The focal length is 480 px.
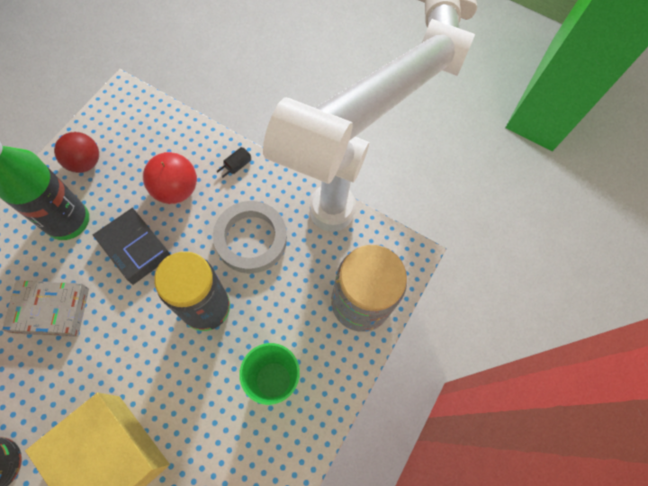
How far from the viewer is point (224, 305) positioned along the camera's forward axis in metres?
0.657

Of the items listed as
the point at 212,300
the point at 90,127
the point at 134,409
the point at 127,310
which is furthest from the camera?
the point at 90,127

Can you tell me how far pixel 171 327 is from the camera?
0.693 metres

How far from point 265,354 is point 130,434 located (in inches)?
7.20

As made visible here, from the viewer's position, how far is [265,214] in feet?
2.418

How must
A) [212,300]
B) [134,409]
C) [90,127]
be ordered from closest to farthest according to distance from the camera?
[212,300] < [134,409] < [90,127]

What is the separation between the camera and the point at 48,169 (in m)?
0.632

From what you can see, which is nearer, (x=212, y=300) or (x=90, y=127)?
(x=212, y=300)

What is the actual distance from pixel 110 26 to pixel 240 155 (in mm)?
1622

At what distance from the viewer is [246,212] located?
74.3cm

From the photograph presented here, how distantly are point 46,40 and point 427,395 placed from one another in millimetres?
1991

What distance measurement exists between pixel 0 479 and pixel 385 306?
0.506 meters

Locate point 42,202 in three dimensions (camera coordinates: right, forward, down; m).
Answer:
(-0.366, 0.633, -0.052)

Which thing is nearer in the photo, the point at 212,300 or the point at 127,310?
the point at 212,300

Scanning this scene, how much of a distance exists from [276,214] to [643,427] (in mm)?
535

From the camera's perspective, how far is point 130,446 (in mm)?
563

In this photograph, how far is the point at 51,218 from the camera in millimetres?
667

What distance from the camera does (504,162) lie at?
1856 millimetres

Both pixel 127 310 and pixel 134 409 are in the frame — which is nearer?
pixel 134 409

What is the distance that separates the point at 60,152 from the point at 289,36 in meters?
1.515

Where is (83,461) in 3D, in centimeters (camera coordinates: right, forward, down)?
(-27.6, 55.5, 25.1)

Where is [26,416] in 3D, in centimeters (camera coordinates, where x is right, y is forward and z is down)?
(-39.5, 64.3, 23.0)

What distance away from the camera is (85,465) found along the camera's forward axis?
1.816 feet
